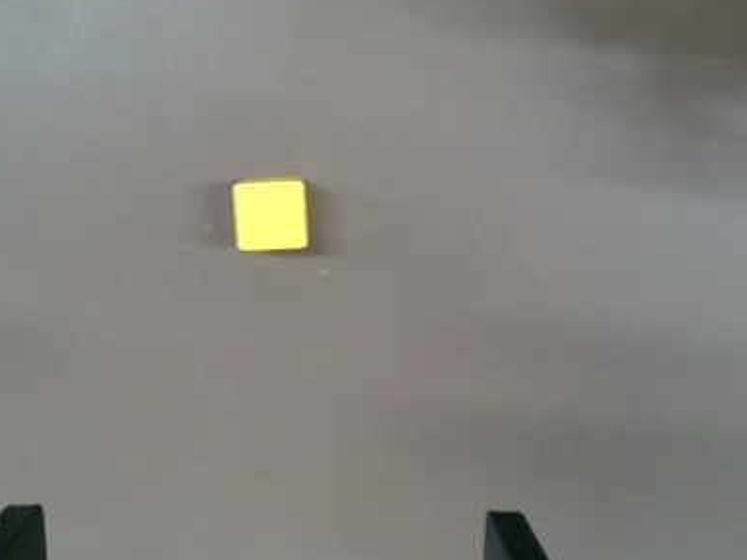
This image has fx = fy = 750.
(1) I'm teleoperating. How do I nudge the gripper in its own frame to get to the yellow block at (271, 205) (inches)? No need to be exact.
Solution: Left: 1in, up: 2in, forward: 15in.
